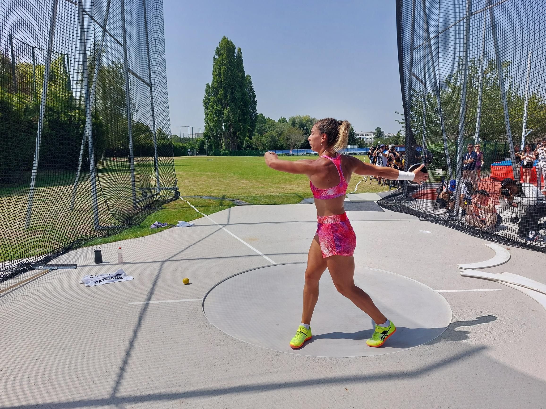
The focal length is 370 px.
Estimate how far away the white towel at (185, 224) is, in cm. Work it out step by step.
Opposite edges: (176, 224), (193, 224)
Actual size ≈ 41.2 cm
Apparent size = 193 - 176 = 17 px
Depth = focal length × actual size / apparent size = 370 × 41.2 / 17 = 896.7 cm
